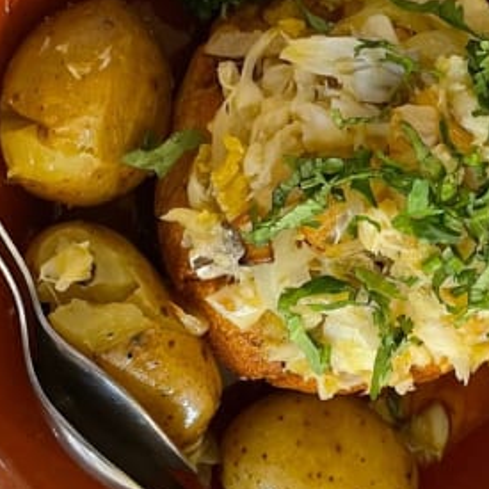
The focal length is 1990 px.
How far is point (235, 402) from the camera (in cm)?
65.3
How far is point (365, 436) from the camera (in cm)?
63.0
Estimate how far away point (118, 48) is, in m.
0.586
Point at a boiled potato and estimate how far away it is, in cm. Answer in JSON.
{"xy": [127, 324], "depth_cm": 58.5}
